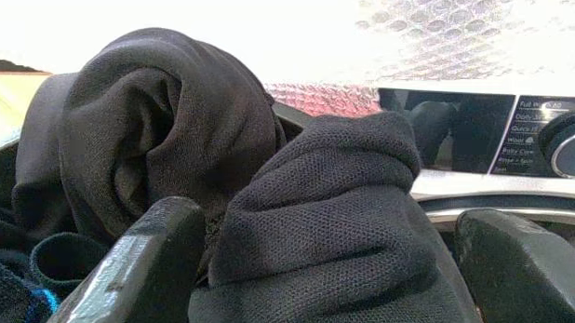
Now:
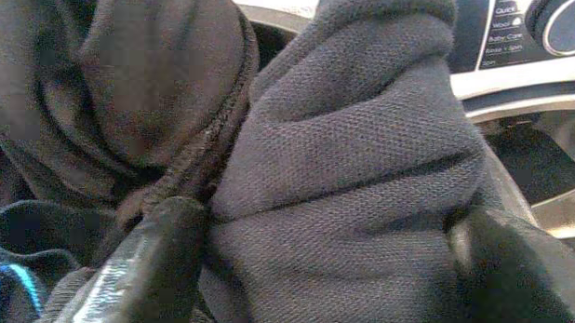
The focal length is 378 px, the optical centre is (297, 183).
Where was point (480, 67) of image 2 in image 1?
[492, 171]
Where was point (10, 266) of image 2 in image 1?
[44, 291]
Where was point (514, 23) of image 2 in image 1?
[528, 141]
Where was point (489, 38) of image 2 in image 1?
[503, 149]
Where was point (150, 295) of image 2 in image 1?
on the gripper
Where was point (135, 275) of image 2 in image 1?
on the gripper
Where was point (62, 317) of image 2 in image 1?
on the gripper
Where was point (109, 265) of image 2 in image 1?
on the gripper
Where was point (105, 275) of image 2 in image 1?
on the gripper
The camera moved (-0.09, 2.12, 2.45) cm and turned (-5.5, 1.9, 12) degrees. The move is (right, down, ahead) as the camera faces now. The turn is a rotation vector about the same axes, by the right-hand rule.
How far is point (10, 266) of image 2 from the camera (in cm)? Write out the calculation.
In image 1: (44, 291)
Lens distortion: small
Without the rotation = (44, 291) rotated by (5.5, -1.9, -12) degrees = (58, 305)
Shift in x = 58 - 10 = 48 px
Pixels from centre = 58 - 297 = -239 px
Depth = (focal length * move right - pixels from centre * move ahead) / shift = (378 * (-0.09) - (-239) * 2.45) / 48 = (-34.02 - (-585.55)) / 48 = 551.53 / 48 = 11.5 cm
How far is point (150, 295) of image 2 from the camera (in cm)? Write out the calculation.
In image 1: it moves with the camera, so can't triangulate
Depth ~ 6.4 cm
